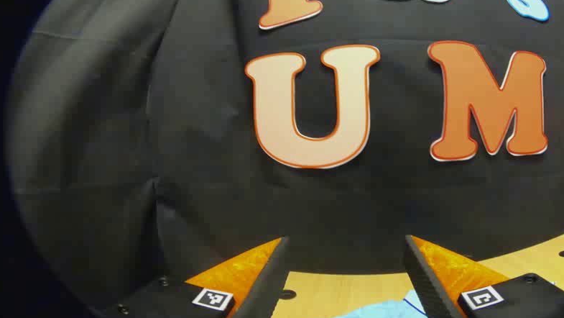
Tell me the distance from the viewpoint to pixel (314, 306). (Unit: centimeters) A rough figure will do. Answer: 46
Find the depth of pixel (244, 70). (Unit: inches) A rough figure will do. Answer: 23
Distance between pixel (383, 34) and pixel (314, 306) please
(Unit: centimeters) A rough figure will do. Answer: 78
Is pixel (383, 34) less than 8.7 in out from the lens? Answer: nope
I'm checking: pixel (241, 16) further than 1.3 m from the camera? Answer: nope
